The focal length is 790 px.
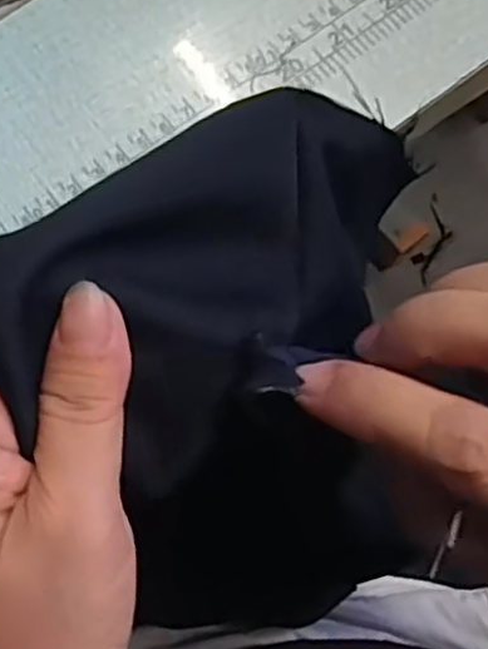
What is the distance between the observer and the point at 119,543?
183 millimetres

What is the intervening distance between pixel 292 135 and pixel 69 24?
0.098 meters

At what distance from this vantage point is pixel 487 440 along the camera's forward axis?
18.0 centimetres

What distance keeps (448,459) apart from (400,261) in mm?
926

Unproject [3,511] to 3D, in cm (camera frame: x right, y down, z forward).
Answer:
(-5.4, 4.2, 17.7)

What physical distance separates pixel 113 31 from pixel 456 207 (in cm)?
90.0

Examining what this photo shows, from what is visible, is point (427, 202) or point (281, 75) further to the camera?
point (427, 202)

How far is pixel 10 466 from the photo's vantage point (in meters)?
0.181

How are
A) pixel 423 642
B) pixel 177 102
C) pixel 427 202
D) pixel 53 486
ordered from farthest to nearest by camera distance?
pixel 427 202 → pixel 423 642 → pixel 177 102 → pixel 53 486

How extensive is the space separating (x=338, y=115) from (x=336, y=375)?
0.117 m

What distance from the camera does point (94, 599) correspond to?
0.176 m

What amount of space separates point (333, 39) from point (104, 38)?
0.086 metres

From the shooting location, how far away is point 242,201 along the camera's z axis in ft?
0.809

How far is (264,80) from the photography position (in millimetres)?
287

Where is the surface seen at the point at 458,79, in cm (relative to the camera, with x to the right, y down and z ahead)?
(7.8, -9.0, 29.5)

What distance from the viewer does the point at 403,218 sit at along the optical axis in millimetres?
1115

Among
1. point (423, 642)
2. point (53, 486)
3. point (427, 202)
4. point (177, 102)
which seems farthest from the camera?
point (427, 202)

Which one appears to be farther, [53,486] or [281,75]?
[281,75]

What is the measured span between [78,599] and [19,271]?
7.4 centimetres

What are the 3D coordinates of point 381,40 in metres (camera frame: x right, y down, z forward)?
(0.051, -0.106, 0.295)

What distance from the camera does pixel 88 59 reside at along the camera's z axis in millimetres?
282

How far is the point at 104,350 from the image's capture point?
0.616 feet

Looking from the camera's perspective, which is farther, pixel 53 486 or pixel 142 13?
pixel 142 13
